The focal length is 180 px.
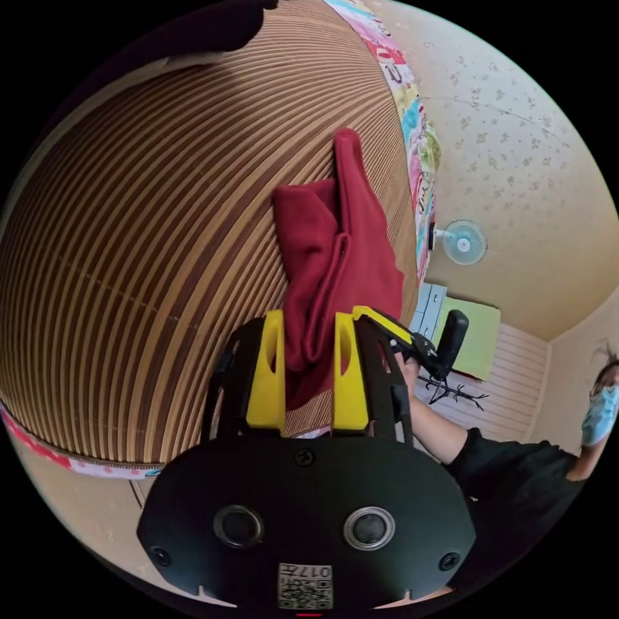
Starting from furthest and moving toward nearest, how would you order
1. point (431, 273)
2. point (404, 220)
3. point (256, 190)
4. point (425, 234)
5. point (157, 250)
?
1. point (431, 273)
2. point (425, 234)
3. point (404, 220)
4. point (256, 190)
5. point (157, 250)

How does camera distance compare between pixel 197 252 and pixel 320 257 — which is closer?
pixel 197 252

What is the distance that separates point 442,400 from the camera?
1913 millimetres

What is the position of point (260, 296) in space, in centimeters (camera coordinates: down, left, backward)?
(-1.6, 4.4, -15.3)

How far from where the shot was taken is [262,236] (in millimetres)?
136

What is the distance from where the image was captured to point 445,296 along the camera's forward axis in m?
2.18

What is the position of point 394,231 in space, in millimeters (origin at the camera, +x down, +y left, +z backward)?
(-233, -229, -444)

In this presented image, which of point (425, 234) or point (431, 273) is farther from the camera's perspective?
point (431, 273)

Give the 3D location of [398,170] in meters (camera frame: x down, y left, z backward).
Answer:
(-0.395, -0.237, -0.366)

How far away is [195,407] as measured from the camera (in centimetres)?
12.2

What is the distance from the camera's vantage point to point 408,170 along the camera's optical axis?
0.45m

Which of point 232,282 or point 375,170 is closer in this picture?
point 232,282

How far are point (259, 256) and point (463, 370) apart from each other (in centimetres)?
264.9

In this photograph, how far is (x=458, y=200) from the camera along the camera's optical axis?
967mm

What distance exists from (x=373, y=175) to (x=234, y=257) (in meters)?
0.30

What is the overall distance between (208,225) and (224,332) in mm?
79

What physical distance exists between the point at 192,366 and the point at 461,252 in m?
1.66

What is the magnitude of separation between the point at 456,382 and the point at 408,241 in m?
2.36

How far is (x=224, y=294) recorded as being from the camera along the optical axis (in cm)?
12.4

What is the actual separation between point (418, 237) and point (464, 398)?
2.34m

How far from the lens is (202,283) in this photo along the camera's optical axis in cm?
10.8

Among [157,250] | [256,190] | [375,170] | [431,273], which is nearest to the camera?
[157,250]

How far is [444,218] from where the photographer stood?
1.21 m
